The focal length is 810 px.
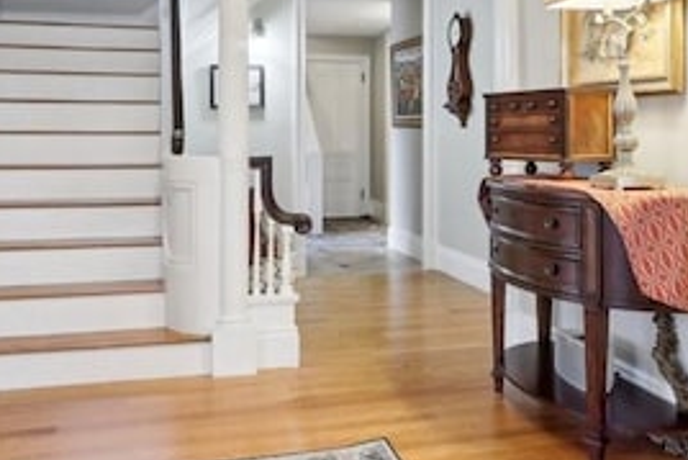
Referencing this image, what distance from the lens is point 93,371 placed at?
352 centimetres

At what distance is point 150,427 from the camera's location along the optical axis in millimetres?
3032

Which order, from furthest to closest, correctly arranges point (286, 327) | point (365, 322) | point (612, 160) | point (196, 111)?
point (196, 111)
point (365, 322)
point (286, 327)
point (612, 160)

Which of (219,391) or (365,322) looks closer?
(219,391)

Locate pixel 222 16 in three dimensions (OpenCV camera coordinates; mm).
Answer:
(-542, -957, 3536)

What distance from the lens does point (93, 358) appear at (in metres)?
3.52

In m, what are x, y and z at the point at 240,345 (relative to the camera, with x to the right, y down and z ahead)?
(-0.45, 0.49, 3.61)

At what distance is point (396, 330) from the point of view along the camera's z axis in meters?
4.39

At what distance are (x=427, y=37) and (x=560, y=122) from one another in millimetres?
3544

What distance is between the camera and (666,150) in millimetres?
2798

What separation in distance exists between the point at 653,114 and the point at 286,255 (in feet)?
5.69

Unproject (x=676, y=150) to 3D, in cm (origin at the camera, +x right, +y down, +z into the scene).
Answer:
(114, -28, 274)

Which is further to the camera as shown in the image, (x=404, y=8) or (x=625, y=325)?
(x=404, y=8)

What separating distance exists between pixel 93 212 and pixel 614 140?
8.74 ft

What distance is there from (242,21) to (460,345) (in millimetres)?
1891

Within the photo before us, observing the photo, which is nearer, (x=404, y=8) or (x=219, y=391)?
(x=219, y=391)

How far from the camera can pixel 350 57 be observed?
376 inches

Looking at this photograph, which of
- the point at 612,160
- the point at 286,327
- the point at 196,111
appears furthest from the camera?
the point at 196,111

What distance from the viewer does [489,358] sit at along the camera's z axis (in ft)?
12.6

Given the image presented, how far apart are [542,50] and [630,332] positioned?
1311mm

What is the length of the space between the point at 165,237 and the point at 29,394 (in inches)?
34.1

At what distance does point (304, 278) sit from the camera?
592 centimetres

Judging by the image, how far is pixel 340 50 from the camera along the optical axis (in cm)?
956
